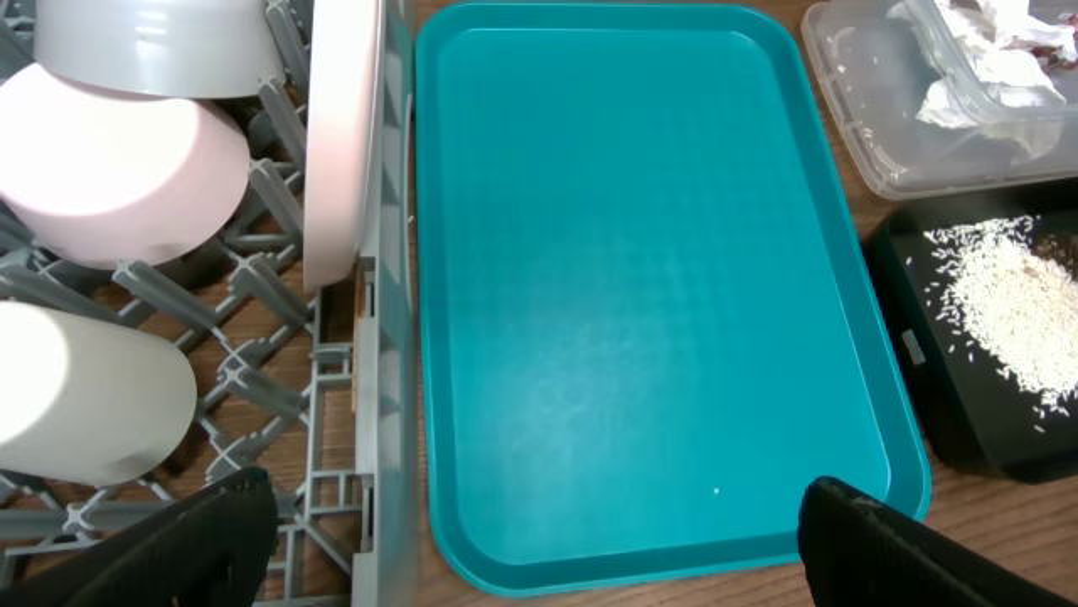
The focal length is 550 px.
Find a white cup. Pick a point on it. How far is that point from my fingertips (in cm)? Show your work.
Where the fingertips would meet: at (535, 499), depth ~ 9.5 cm
White cup: at (98, 393), depth ~ 22.0 cm
Ahead = object depth - fingertip depth = 22.0 - 9.5 = 12.5 cm
Right of the fingertips ~ -17.9 cm
Down from the fingertips ~ 0.2 cm
Total distance = sqrt(ahead**2 + right**2 + down**2) = sqrt(12.5**2 + (-17.9)**2 + 0.2**2) = 21.8 cm
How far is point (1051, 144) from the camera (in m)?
0.41
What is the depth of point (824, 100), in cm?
44.0
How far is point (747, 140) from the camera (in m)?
0.42
